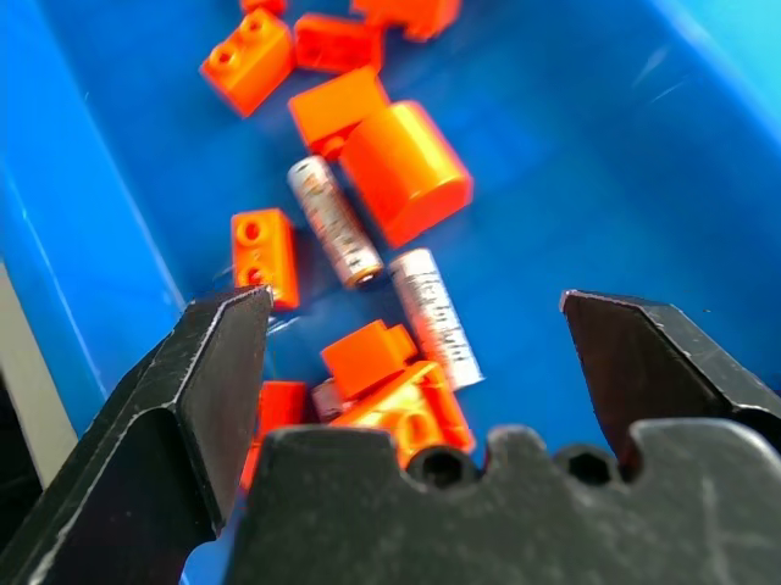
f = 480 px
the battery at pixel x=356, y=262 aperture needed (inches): 0.6
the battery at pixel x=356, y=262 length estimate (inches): 1.9
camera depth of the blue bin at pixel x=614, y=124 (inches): 6.7
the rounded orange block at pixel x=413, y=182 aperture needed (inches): 1.2
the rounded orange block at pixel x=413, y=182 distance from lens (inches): 5.6
